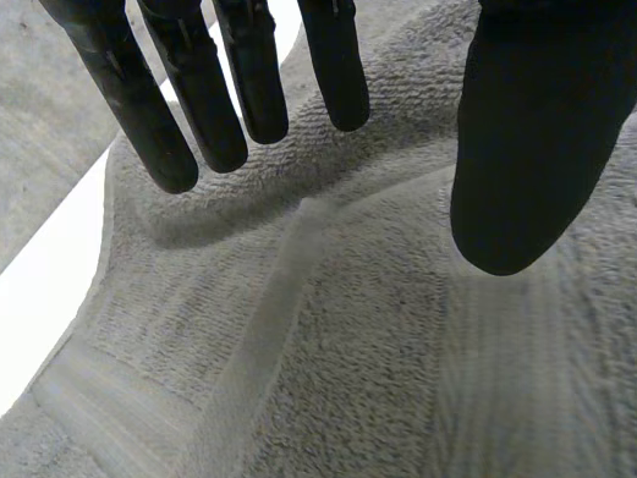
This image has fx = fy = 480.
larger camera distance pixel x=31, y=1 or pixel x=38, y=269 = Pixel x=31, y=1
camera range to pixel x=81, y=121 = 0.575 metres
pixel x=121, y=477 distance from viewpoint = 0.183 metres
